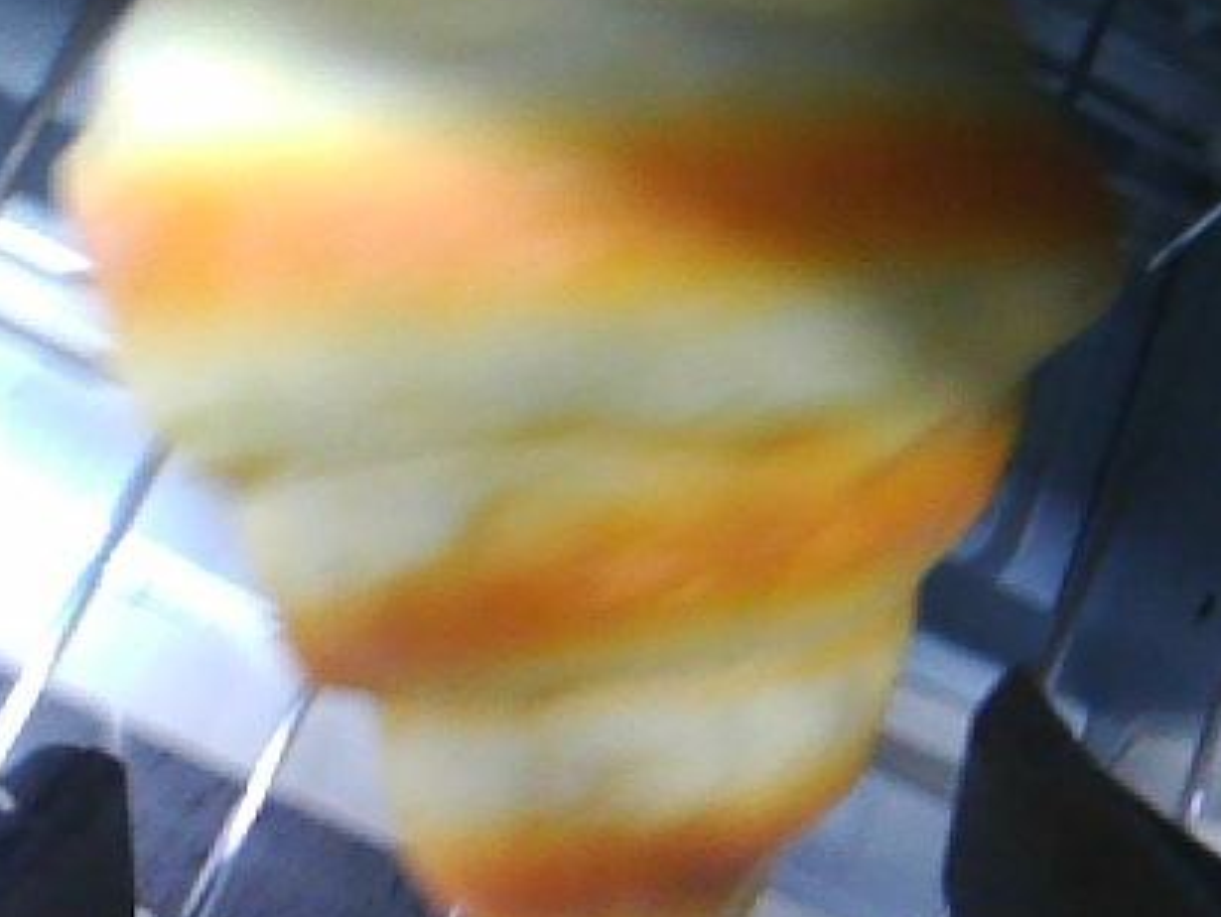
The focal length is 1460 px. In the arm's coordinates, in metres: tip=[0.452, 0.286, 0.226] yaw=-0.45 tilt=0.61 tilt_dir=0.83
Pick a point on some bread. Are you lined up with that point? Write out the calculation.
Bread: pixel (591, 421)
Where the gripper would land if it went straight down: (543, 844)
Error right in the image ≈ -0.001 m
Error up in the image ≈ 0.028 m
Image right, in the arm's axes = (cos(yaw), sin(yaw)) = (cos(-0.45), sin(-0.45)) = (0.900, -0.435)
Image up, in the arm's axes = (-sin(yaw), cos(yaw)) = (0.435, 0.900)
Move = error right * image right + error up * image up = -0.001 * (0.900, -0.435) + 0.028 * (0.435, 0.900) = (0.011, 0.026) m
Goal = tip + move = (0.452, 0.286) + (0.011, 0.026) = (0.463, 0.312) m
Distance to move = sqrt(0.011^2 + 0.026^2) = 0.028 m
Lined up (within 0.02 m)? 0.028 >= 0.02, so no
